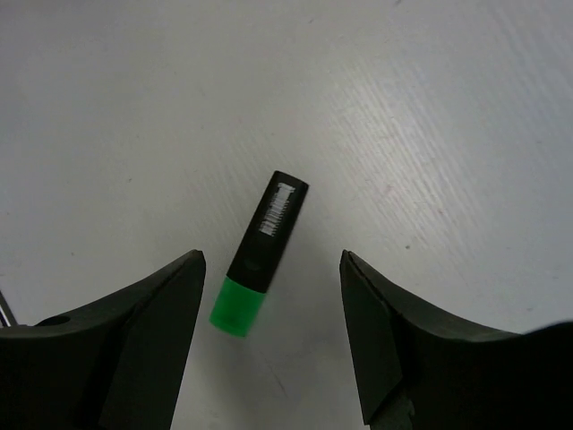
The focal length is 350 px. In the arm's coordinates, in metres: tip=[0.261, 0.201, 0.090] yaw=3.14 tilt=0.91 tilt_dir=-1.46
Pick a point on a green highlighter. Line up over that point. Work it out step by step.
Green highlighter: at (263, 244)
Where the gripper would land: (293, 248)
Error right in the image ≈ -0.017 m
Error up in the image ≈ 0.003 m
Image right, in the arm's axes = (cos(yaw), sin(yaw)) = (cos(3.14), sin(3.14)) = (-1.000, 0.002)
Image up, in the arm's axes = (-sin(yaw), cos(yaw)) = (-0.002, -1.000)
Move = error right × image right + error up × image up = -0.017 × (-1.000, 0.002) + 0.003 × (-0.002, -1.000) = (0.017, -0.003) m
Target = tip + move = (0.261, 0.201) + (0.017, -0.003) = (0.278, 0.198) m
Length of the move = √(0.017² + (-0.003)²) = 0.017 m
Already lined up (within 0.02 m)? 0.017 < 0.02, so yes
